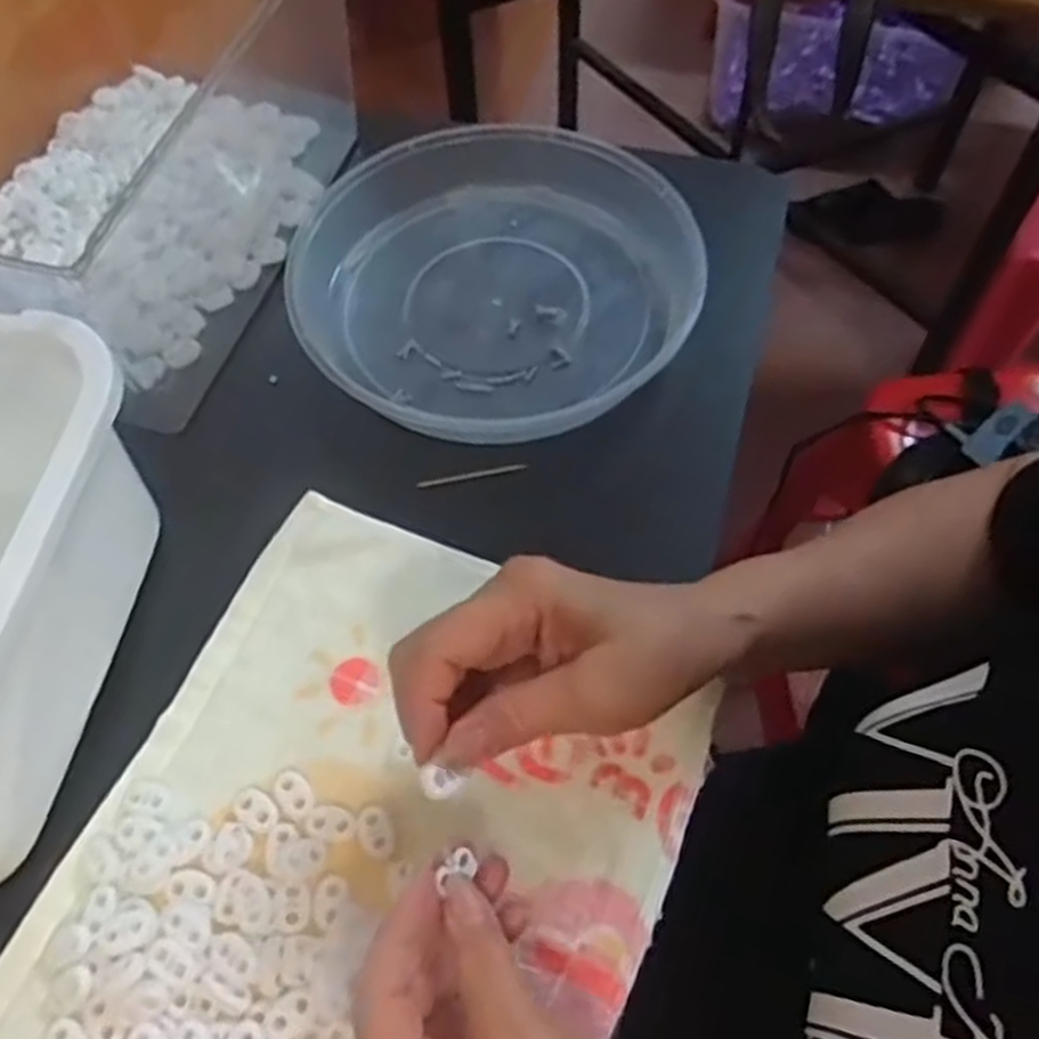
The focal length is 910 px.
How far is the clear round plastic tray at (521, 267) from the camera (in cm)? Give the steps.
Edges: (284, 280), (709, 280)
Actual span ≈ 25.2 cm
Span in the image = 709 − 284 = 425 px
Distance = focal length × actual span ÷ span in the image = 910 × 25.2 ÷ 425 = 54.0 cm
